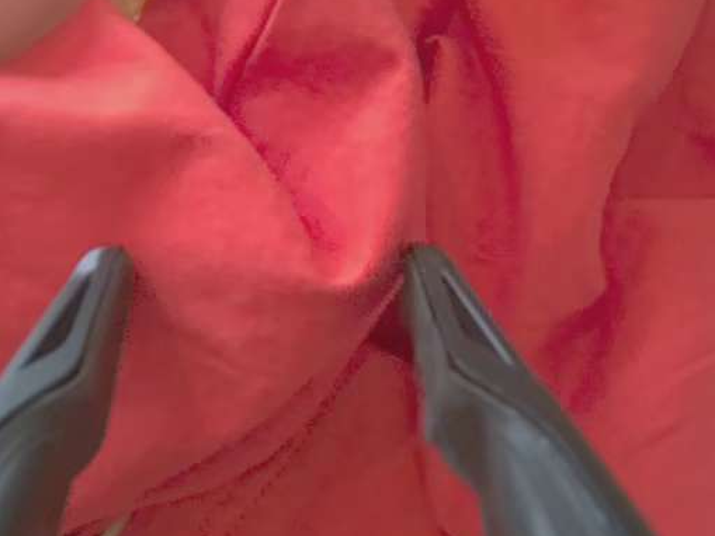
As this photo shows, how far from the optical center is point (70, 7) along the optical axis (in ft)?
0.432

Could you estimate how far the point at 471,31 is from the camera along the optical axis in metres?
0.141

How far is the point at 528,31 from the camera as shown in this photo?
139 mm

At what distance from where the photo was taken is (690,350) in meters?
0.137
